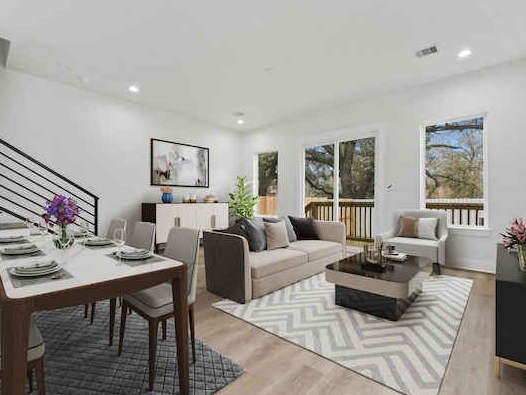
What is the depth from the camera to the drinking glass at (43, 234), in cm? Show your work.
Edges: (41, 220), (46, 242)
Real size across the line of sight ~ 16.8 cm
Size in pixels = sqrt((46 - 41)**2 + (242 - 220)**2) = 23 px
Focal length ~ 290 px
Distance from the camera = focal length * real size / size in pixels = 290 * 16.8 / 23 = 211.8 cm
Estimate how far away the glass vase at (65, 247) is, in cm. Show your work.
Edges: (60, 226), (66, 263)
Real size across the line of sight ~ 24.1 cm
Size in pixels = sqrt((66 - 60)**2 + (263 - 226)**2) = 37 px
Distance from the camera = focal length * real size / size in pixels = 290 * 24.1 / 37 = 188.9 cm
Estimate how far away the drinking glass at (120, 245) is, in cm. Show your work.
Edges: (119, 228), (118, 260)
Real size across the line of sight ~ 22.9 cm
Size in pixels = sqrt((119 - 118)**2 + (260 - 228)**2) = 32 px
Distance from the camera = focal length * real size / size in pixels = 290 * 22.9 / 32 = 207.5 cm
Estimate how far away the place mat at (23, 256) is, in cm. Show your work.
Edges: (1, 256), (46, 254)
Real size across the line of sight ~ 29.0 cm
Size in pixels = sqrt((46 - 1)**2 + (256 - 254)**2) = 45 px
Distance from the camera = focal length * real size / size in pixels = 290 * 29.0 / 45 = 186.9 cm
